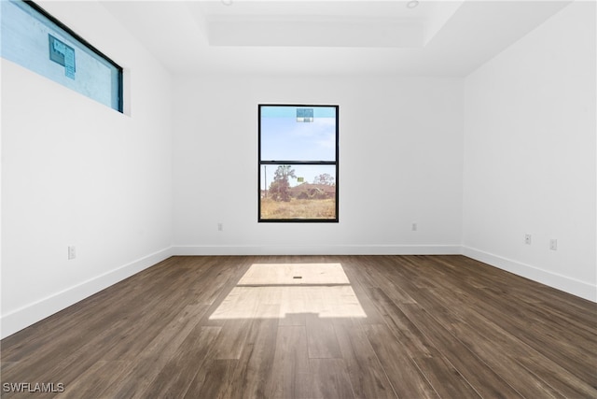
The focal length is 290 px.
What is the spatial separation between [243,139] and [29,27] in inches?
107

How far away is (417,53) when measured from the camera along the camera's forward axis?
3.84 meters

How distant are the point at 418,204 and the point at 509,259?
143cm

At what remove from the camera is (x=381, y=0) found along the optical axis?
3297mm

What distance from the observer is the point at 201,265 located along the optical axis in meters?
3.88

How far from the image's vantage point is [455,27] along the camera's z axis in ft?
10.6

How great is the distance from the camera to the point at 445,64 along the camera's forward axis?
13.7ft

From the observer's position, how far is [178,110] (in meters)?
4.57

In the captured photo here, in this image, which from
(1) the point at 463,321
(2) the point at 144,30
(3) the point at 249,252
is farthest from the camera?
(3) the point at 249,252

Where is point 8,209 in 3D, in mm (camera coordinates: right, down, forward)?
(-1944, 69, 1950)

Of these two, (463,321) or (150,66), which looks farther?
(150,66)

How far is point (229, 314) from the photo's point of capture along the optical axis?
2268mm

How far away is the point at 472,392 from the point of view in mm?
1349

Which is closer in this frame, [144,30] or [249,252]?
[144,30]

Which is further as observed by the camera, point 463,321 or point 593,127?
point 593,127

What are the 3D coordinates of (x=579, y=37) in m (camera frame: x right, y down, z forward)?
(2.68, -1.54, 2.77)

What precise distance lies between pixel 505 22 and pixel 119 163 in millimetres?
4475

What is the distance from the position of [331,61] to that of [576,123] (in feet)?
9.19

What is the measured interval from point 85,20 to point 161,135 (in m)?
1.71

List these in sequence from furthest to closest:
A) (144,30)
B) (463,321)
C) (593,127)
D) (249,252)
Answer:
(249,252), (144,30), (593,127), (463,321)

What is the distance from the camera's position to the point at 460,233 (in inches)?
184

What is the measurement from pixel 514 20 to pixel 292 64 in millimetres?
2613

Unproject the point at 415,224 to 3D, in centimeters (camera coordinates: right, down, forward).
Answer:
(188, 40, 467)
